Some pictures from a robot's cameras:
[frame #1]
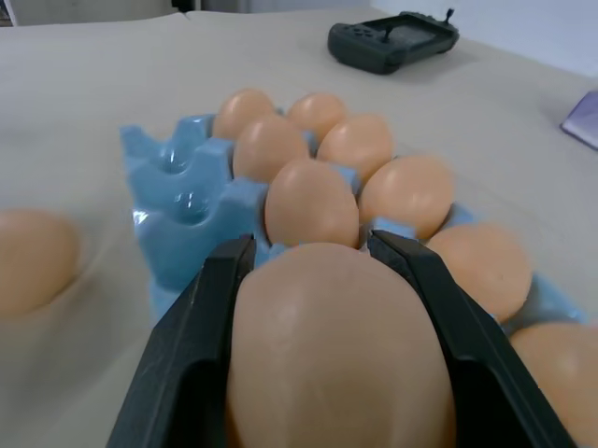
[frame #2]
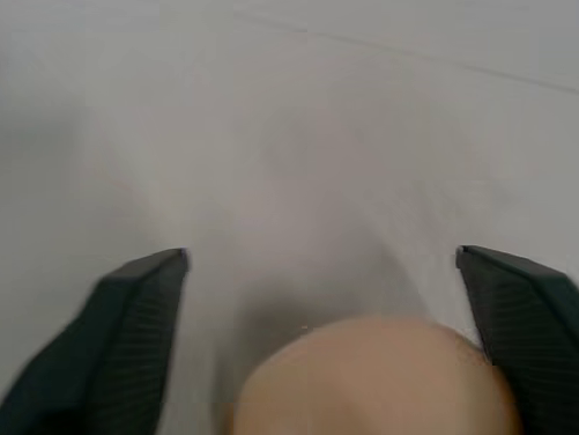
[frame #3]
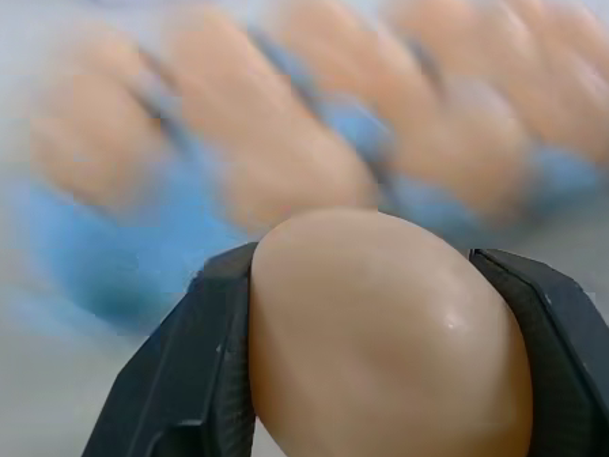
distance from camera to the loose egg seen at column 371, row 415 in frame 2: 6.3 centimetres.
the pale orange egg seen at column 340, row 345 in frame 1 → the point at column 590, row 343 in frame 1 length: 10.8 centimetres.
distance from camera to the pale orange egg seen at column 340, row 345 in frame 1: 5.6 centimetres.
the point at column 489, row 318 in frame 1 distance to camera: 6.5 centimetres.
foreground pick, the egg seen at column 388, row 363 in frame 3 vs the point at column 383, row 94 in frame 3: The egg seen at column 388, row 363 in frame 3.
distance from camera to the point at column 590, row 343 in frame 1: 11.6 centimetres.
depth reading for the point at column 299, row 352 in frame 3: 7.2 centimetres.
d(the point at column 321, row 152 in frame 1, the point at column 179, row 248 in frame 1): 9.1 centimetres.
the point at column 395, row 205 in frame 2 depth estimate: 14.5 centimetres.
